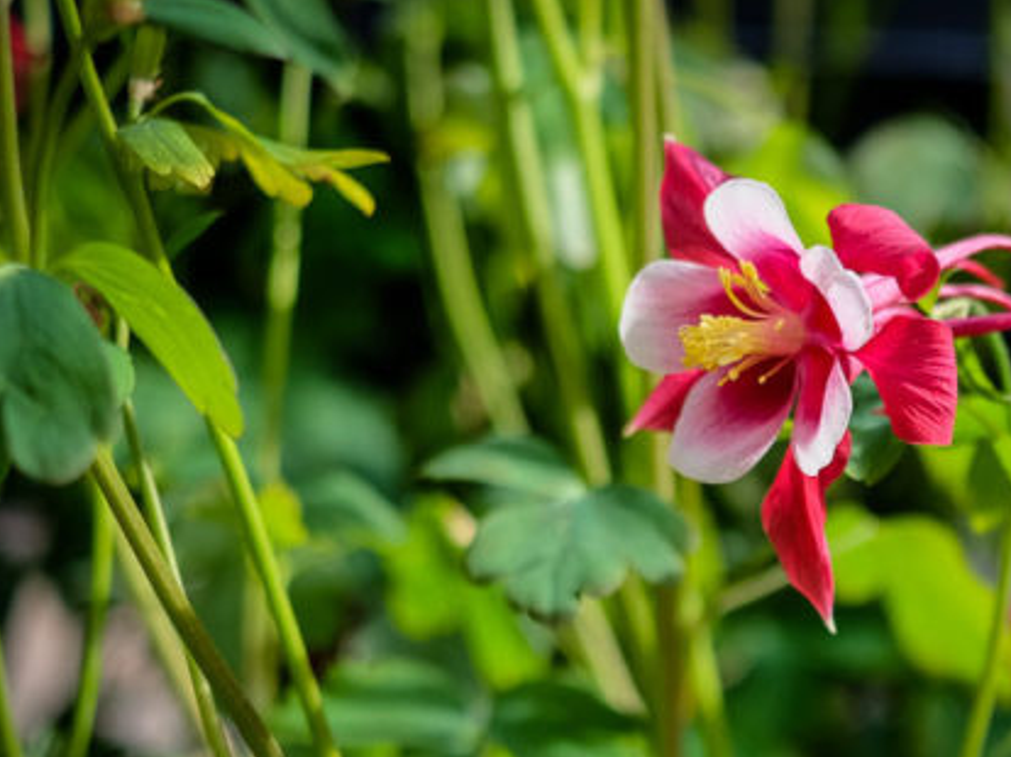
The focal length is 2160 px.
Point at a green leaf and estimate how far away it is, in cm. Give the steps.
Pixel: (560, 528)
Opposite edges: (426, 474), (680, 572)
Size in the image = √((680 - 426)² + (572 - 474)²) = 272 px
Physical size ≈ 3.6 cm
Distance from the camera = focal length × physical size / size in the image = 2160 × 3.6 / 272 = 28.6 cm
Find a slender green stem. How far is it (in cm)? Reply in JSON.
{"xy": [308, 687], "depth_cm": 26.9}
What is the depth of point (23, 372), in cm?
23.2
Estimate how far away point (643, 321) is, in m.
0.26
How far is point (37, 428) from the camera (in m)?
0.23
